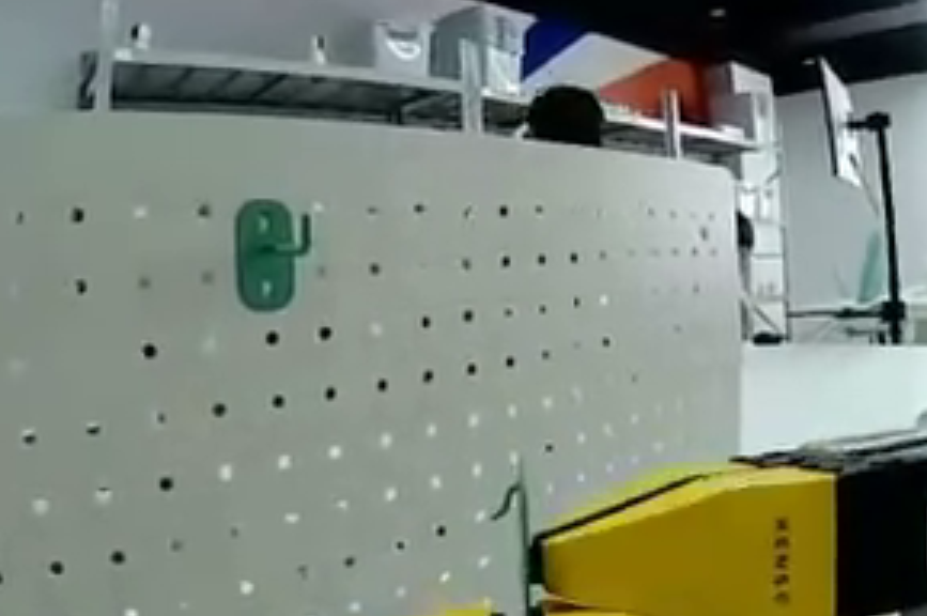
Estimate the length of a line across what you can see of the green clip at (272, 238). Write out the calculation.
Physical size ≈ 4.4 cm
Edge pixels: (272, 200), (272, 309)
Size in the image = 309 − 200 = 109 px
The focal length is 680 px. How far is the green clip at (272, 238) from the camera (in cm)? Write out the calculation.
Distance from the camera = focal length × physical size ÷ size in the image = 680 × 4.4 ÷ 109 = 27.4 cm
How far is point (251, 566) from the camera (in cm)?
25.3
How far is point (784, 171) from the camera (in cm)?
501.4
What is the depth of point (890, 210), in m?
1.978
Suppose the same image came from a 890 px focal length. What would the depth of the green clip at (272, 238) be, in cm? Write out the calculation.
Distance from the camera = focal length × physical size ÷ size in the image = 890 × 4.4 ÷ 109 = 35.9 cm
